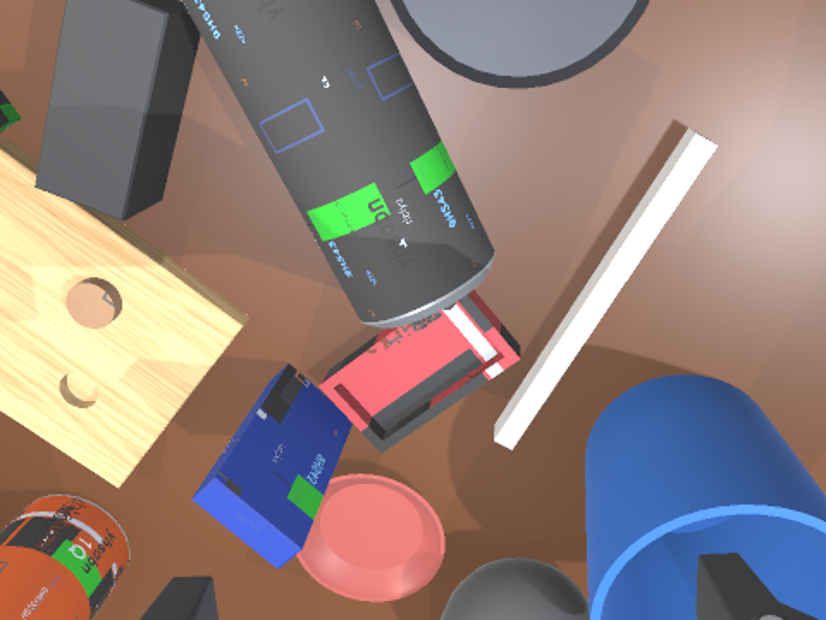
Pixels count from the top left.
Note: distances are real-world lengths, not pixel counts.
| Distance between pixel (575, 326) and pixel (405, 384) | 74 mm |
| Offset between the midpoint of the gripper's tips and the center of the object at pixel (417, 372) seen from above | 30 mm |
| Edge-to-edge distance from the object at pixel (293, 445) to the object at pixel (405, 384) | 5 mm |
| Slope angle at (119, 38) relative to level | 0 deg |
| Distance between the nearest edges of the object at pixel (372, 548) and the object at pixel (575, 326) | 42 mm |
